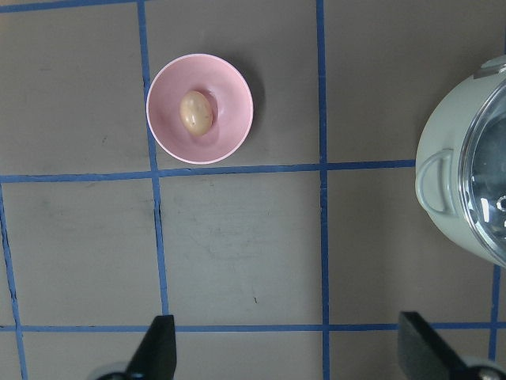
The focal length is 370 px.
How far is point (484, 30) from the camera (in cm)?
46.9
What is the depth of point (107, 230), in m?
0.540
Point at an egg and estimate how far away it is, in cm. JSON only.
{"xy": [196, 111], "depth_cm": 47.3}
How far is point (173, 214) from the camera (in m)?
0.530
